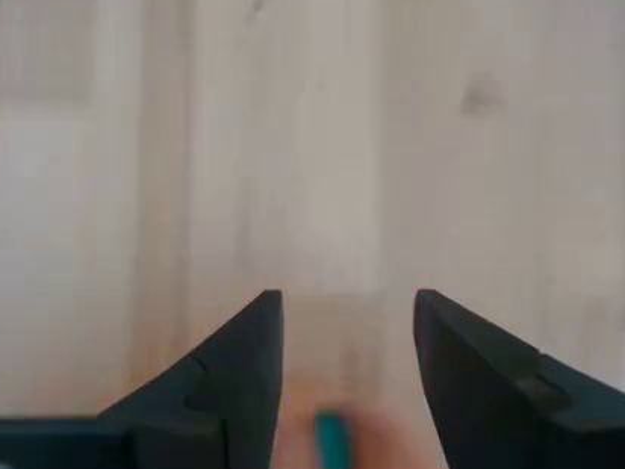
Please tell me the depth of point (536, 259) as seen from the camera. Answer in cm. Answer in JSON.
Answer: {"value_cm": 25.9}
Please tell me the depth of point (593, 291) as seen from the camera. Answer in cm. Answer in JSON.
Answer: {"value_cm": 26.3}
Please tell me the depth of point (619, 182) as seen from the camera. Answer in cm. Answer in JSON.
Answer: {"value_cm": 26.9}
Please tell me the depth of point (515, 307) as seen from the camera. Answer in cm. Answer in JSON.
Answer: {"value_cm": 25.6}
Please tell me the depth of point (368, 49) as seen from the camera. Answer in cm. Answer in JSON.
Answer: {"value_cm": 25.1}
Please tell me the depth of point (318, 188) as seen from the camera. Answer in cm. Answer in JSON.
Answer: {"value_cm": 24.4}
